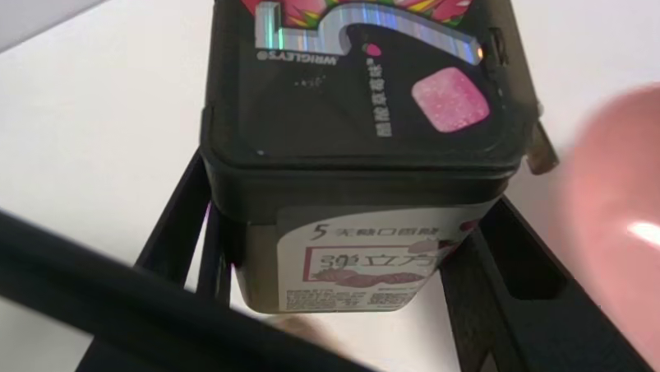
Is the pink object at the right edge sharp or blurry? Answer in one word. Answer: Blurry
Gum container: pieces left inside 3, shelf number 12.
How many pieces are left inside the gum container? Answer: 3 pieces
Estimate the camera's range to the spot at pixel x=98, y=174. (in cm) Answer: About 27 centimetres
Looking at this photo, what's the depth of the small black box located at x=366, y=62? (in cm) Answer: About 9 centimetres
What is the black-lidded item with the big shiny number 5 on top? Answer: A container of gum
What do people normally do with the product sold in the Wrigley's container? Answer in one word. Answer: Chew
